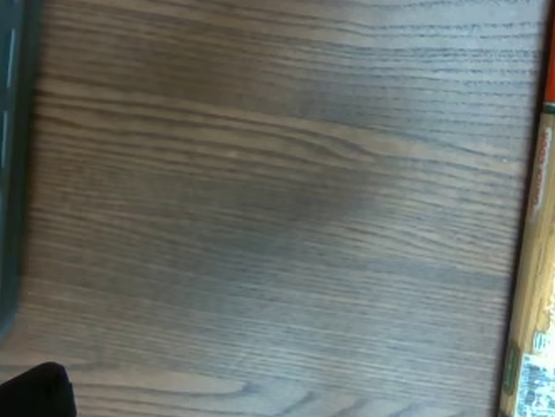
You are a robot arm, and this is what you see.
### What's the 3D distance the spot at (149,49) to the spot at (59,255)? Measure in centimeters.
About 12.8 centimeters apart.

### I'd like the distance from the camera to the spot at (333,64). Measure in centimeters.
It's roughly 27.6 centimeters from the lens.

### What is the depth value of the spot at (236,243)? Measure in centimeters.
Approximately 31.1 centimeters.

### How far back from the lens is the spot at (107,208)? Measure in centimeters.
31.4 centimeters from the camera.

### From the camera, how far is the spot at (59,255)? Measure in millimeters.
Approximately 326 millimeters.

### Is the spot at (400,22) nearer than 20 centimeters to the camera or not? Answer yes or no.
no

